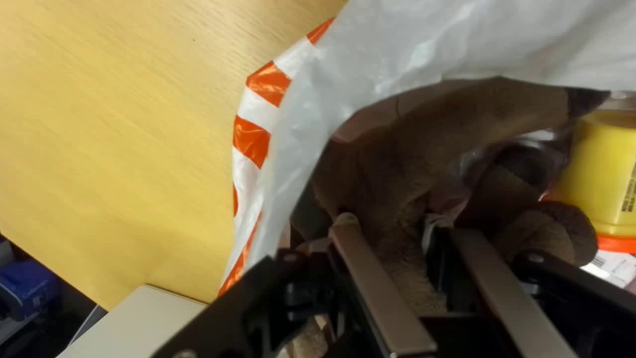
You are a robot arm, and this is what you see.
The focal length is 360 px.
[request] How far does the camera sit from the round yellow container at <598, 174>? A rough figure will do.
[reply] 6 inches
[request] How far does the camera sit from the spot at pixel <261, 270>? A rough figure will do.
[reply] 4 inches
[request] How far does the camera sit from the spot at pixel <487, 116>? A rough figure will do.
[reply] 5 inches
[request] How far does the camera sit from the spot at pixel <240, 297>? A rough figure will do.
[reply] 4 inches
